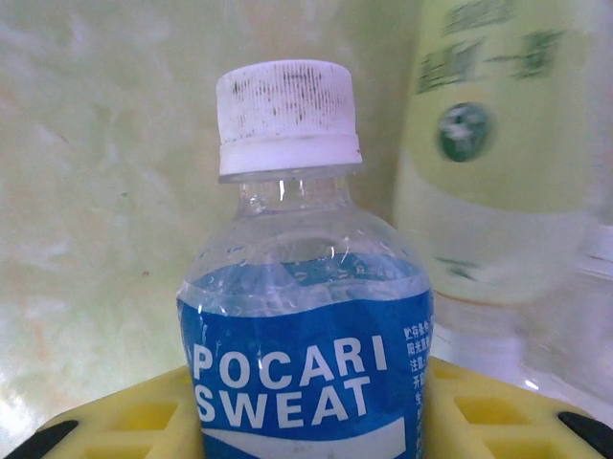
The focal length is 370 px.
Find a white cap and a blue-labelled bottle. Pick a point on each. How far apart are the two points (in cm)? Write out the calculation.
White cap: at (285, 112), depth ≈ 7.2 cm
Blue-labelled bottle: at (305, 301), depth ≈ 5.9 cm
Difference across the image ≈ 3.4 cm
Depth difference = 7.2 - 5.9 = 1.3 cm
Total distance = sqrt(difference across the image^2 + depth difference^2) = sqrt(3.4^2 + 1.3^2) = 3.6 cm
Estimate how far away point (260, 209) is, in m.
0.078
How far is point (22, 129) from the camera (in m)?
0.115
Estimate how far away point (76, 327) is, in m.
0.126
